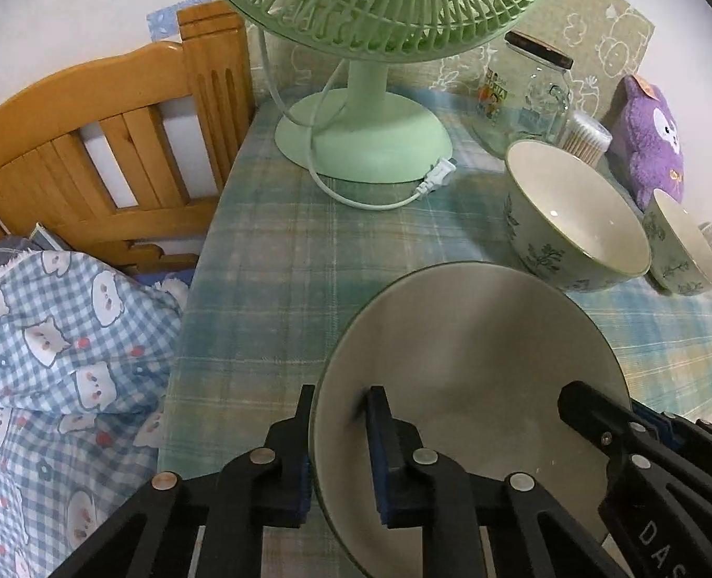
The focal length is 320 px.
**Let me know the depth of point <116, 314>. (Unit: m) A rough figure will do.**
0.42 m

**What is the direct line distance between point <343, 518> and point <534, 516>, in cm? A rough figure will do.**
5 cm

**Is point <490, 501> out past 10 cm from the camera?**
No

